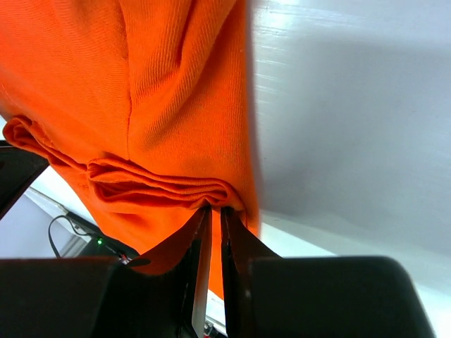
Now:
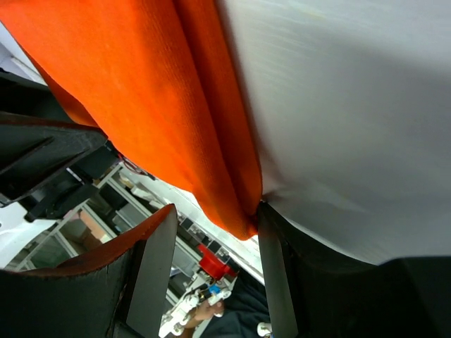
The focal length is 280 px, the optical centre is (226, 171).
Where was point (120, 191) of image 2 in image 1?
hidden
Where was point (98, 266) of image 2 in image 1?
on the gripper
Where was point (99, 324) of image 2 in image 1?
on the gripper
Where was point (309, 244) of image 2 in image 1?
on the gripper
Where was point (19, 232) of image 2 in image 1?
out of view
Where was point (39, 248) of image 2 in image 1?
out of view
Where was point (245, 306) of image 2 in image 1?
out of view
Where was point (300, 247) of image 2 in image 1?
on the gripper
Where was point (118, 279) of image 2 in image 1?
on the gripper
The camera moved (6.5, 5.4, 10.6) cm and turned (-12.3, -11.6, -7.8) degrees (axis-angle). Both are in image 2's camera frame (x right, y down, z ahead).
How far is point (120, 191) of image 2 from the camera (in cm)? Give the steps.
Same point in image 1: hidden, so can't triangulate
Estimated depth ≈ 243.7 cm
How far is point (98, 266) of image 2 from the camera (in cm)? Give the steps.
Same point in image 1: it moves with the camera, so can't triangulate
Estimated depth ≈ 6.7 cm
